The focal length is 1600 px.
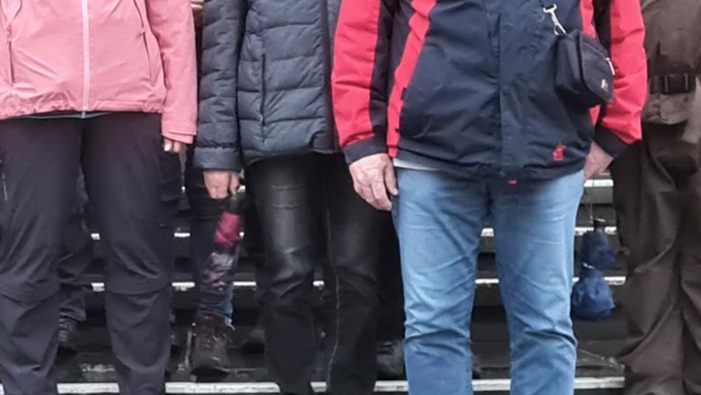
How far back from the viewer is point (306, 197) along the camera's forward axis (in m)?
4.80

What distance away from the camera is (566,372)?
452cm

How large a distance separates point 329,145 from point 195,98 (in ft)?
1.47

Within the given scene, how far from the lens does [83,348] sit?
571cm

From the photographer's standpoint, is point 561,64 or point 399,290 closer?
point 561,64

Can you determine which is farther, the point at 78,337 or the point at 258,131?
the point at 78,337

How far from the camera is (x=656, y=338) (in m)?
5.07

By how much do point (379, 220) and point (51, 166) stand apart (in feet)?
3.26

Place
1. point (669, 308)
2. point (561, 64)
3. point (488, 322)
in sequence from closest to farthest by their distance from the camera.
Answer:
point (561, 64) → point (669, 308) → point (488, 322)

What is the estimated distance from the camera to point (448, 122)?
4333mm

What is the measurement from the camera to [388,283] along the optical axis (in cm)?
523

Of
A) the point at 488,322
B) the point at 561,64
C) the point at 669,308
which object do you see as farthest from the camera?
the point at 488,322

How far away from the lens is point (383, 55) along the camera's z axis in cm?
452

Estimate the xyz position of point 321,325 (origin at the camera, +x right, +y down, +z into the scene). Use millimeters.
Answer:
(-100, 439, 5548)

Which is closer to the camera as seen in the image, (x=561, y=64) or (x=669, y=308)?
(x=561, y=64)

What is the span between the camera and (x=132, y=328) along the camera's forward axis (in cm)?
485

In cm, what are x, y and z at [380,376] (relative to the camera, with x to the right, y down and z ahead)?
(10, 58, 531)

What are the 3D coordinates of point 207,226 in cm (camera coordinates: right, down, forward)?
(-50, 10, 559)

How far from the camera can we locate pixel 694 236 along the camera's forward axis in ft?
16.5

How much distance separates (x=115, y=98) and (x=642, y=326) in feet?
5.84

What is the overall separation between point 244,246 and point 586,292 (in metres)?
1.63

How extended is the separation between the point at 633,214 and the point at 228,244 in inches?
52.4

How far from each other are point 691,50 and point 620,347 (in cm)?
101
